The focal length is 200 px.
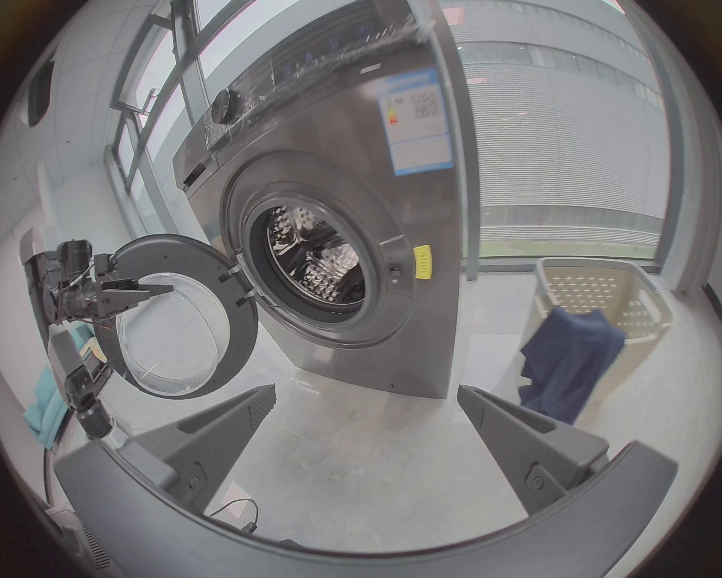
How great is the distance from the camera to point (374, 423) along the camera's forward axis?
52.0 centimetres

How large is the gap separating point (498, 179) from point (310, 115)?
0.934 meters

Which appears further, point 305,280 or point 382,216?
point 305,280

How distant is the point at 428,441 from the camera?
43.3 cm

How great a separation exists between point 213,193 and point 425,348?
21.75 inches

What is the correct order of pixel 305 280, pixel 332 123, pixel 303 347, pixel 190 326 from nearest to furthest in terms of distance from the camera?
1. pixel 332 123
2. pixel 190 326
3. pixel 303 347
4. pixel 305 280

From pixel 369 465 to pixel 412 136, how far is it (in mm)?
693

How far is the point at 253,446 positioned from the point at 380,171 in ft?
2.801

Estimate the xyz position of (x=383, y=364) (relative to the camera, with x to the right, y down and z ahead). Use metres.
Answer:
(0.056, 0.196, 0.479)

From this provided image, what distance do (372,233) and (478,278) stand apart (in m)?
0.876

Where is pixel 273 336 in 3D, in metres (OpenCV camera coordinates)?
(-0.309, 0.171, 0.636)

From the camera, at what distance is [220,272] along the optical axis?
1.313 feet

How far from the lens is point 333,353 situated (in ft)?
1.754

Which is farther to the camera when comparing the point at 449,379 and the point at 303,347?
the point at 303,347

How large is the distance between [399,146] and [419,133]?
2.7 cm

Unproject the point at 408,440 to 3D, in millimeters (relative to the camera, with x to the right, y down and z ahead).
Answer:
(130, 428, 452)

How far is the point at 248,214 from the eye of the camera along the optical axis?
13.09 inches

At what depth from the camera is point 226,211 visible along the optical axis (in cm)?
35.1

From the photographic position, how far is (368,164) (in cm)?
21.1

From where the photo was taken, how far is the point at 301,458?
1.515 ft

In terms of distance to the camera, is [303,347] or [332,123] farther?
[303,347]

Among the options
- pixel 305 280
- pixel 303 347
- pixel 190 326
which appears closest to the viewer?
pixel 190 326

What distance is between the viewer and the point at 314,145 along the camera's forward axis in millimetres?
214
